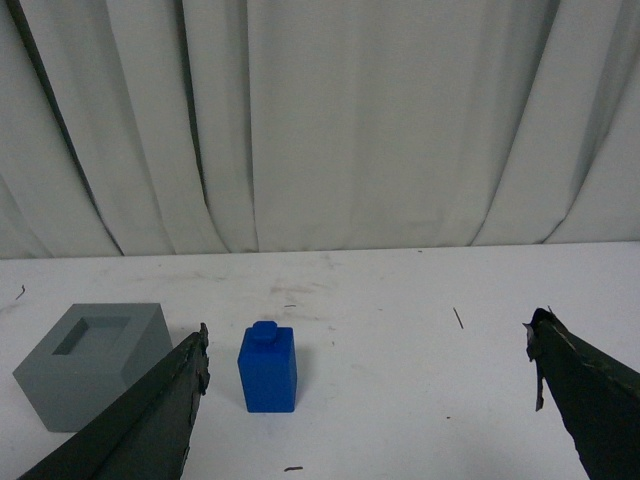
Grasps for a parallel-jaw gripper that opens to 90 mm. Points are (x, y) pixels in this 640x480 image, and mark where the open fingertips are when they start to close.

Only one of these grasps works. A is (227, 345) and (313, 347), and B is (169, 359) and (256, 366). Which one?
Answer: A

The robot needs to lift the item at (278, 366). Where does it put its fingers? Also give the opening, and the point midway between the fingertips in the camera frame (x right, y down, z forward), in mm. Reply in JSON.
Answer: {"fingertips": [[231, 355], [305, 354]], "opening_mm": 67, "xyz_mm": [-48, 101, 364]}

